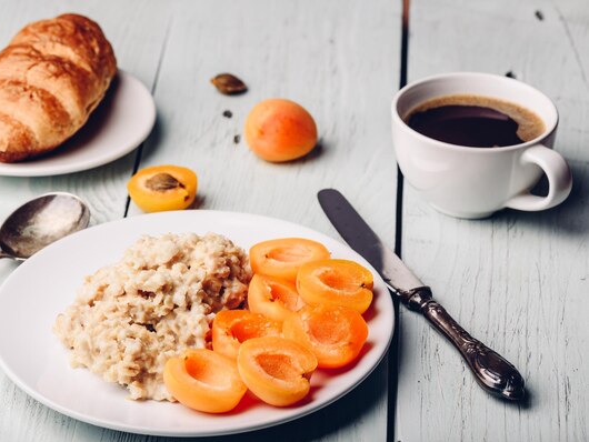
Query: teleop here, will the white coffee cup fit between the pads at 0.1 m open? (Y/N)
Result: Y
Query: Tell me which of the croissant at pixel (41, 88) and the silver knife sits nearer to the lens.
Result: silver knife
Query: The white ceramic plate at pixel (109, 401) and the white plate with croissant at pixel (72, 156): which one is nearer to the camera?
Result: white ceramic plate
